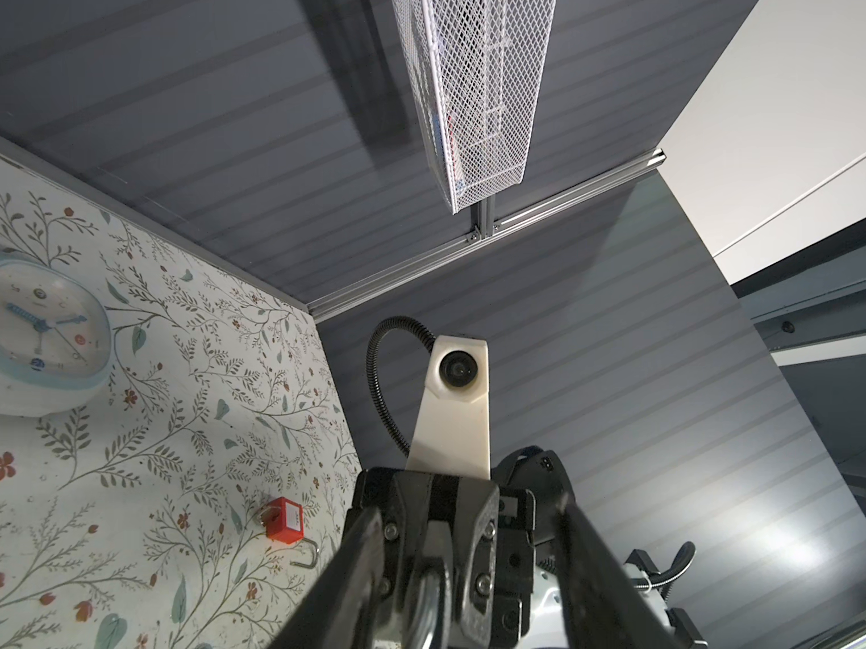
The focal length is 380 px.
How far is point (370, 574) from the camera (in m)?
0.081
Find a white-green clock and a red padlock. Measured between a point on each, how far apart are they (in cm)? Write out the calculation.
White-green clock: at (16, 328), depth ≈ 24.7 cm
Red padlock: at (281, 517), depth ≈ 45.1 cm
Offset across the image ≈ 23.0 cm
Depth offset = 45.1 − 24.7 = 20.4 cm
Straight-line distance = √(offset across the image² + depth offset²) = √(23.0² + 20.4²) = 30.7 cm
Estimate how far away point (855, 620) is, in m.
0.750
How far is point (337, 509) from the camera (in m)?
0.629
